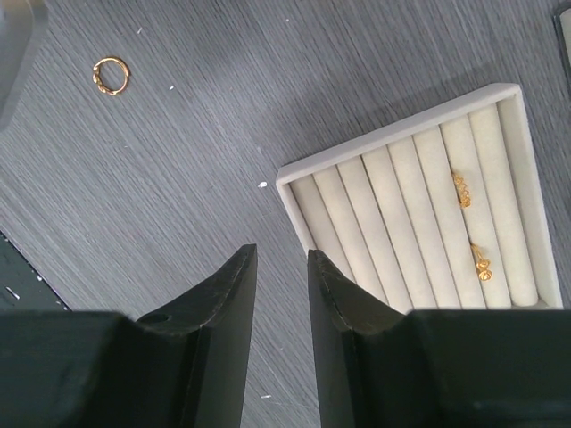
Input: From the camera's point of view, is the spot at pixel (x=216, y=294) more than 2.2 inches away? Return a boolean.
Output: True
Input: what depth is the spot at pixel (x=147, y=204) at
Output: The range from the camera to the spot at pixel (x=147, y=204) is 9.4 inches.
Input: depth of the spot at pixel (x=374, y=375)
Output: The distance from the camera to the spot at pixel (x=374, y=375) comes out to 2.0 inches.
Input: Depth to the spot at pixel (x=302, y=325), please.
Output: From where the picture was taken, the spot at pixel (x=302, y=325) is about 10.4 inches away.
